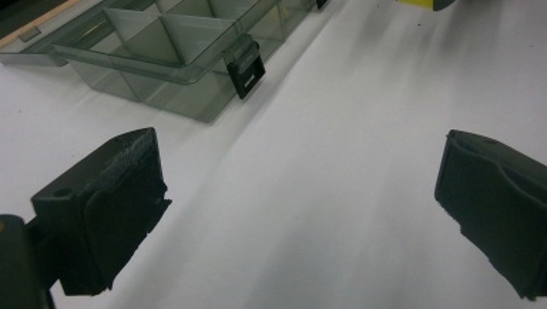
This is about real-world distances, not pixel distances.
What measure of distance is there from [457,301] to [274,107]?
5.27 inches

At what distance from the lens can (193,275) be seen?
132 millimetres

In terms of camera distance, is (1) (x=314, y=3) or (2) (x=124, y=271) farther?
(1) (x=314, y=3)

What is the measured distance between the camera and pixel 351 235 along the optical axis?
13.0cm

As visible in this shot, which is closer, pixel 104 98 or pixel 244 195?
pixel 244 195

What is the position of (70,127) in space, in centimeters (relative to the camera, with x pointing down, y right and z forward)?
(-1.9, -14.2, 21.8)

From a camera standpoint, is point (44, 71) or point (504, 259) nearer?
point (504, 259)

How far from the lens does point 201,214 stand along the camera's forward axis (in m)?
0.152

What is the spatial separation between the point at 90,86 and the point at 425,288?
0.840ft

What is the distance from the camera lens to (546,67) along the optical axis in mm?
171

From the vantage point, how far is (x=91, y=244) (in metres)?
0.067

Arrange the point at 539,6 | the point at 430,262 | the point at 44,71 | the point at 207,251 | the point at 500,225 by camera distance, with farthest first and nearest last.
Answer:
the point at 44,71, the point at 539,6, the point at 207,251, the point at 430,262, the point at 500,225

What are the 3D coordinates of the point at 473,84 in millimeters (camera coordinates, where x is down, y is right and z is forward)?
(-40, 114, 173)

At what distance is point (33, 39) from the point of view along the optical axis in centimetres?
31.7

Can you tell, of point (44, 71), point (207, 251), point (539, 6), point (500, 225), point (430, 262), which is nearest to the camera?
point (500, 225)

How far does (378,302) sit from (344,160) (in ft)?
0.223

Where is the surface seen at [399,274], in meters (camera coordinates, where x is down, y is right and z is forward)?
(0.046, 0.048, 0.117)

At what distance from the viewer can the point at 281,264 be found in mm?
128

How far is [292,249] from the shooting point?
0.131 metres

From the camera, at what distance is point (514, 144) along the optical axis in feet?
0.472

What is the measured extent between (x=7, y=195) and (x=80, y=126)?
0.196 feet

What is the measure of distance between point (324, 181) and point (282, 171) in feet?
0.073

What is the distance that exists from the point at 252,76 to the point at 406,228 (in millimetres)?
126
